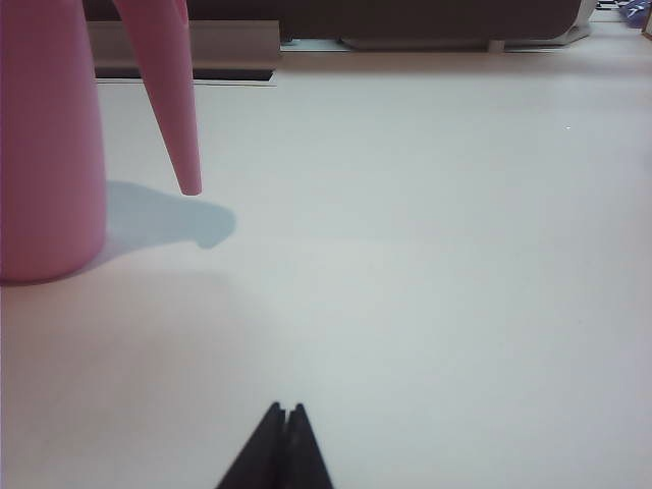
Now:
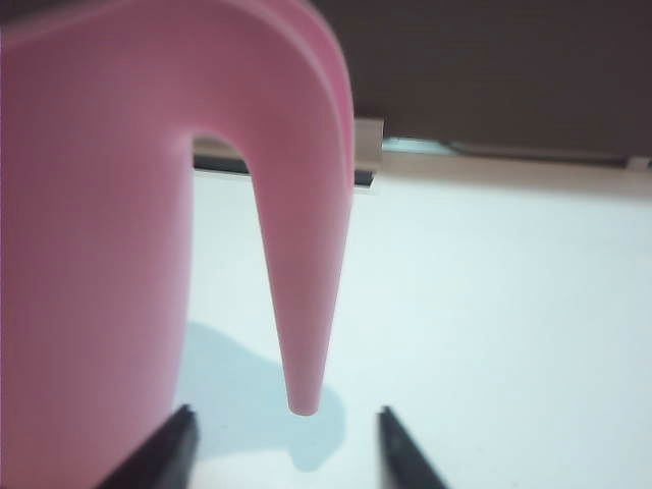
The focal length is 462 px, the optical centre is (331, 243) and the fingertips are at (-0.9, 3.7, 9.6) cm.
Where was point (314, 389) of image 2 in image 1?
[193, 167]
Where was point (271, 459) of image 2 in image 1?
[180, 246]
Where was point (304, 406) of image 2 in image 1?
[189, 189]
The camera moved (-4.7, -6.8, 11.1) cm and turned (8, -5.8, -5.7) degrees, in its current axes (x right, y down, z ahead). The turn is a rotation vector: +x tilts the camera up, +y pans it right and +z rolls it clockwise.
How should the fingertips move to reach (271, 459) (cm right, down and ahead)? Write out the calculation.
Same point in image 1: (180, 246)
Lens distortion: small
Corrected for the turn = (180, 246) rotated by (-8, 5.8, 5.7) degrees = (226, 297)
Parallax in y = 297 - 459 = -162 px
Pixels from centre = 297 - 243 = 54 px
Depth = (focal length * move down - pixels from centre * move ahead) / parallax = (462 * (-6.8) - 54 * 11.1) / (-162) = (-3141.6 - 599.4) / (-162) = -3741 / (-162) = 23.1 cm
Right of the camera = (x - centre x) * depth / focal length = (271 - 331) * 23.1 / 462 = -3.0 cm
Down from the camera = (y - centre y) * depth / focal length = (459 - 243) * 23.1 / 462 = 10.8 cm
From the fingertips = (right, down, depth) - fingertips = (-3.0, 10.8, 23.1) - (-0.9, 3.7, 9.6) = (-2.1, 7.1, 13.5) cm
Is that point where the fingertips would close? no
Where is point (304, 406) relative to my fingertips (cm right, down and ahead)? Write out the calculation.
Same point in image 1: (189, 189)
Lens distortion: small
Corrected for the turn = (189, 189) rotated by (-8, 5.8, 5.7) degrees = (242, 243)
Parallax in y = 243 - 406 = -163 px
Pixels from centre = 243 - 243 = 0 px
Depth = (focal length * move down - pixels from centre * move ahead) / parallax = (462 * (-6.8) - 0 * 11.1) / (-163) = (-3141.6 - 0) / (-163) = -3141.6 / (-163) = 19.3 cm
Right of the camera = (x - centre x) * depth / focal length = (304 - 331) * 19.3 / 462 = -1.1 cm
Down from the camera = (y - centre y) * depth / focal length = (406 - 243) * 19.3 / 462 = 6.8 cm
From the fingertips = (right, down, depth) - fingertips = (-1.1, 6.8, 19.3) - (-0.9, 3.7, 9.6) = (-0.2, 3.1, 9.7) cm
Is that point where the fingertips would close? no
